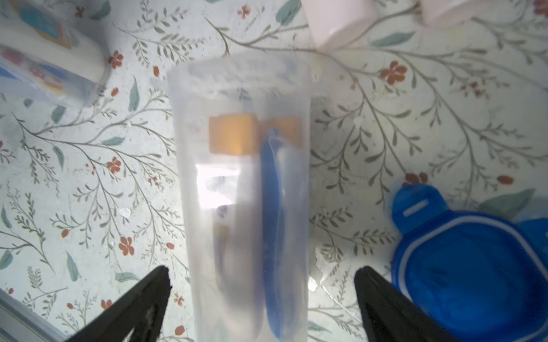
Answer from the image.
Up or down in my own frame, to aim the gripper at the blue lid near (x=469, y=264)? down
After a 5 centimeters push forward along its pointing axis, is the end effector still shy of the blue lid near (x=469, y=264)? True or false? false
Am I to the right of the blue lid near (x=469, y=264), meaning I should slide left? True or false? false
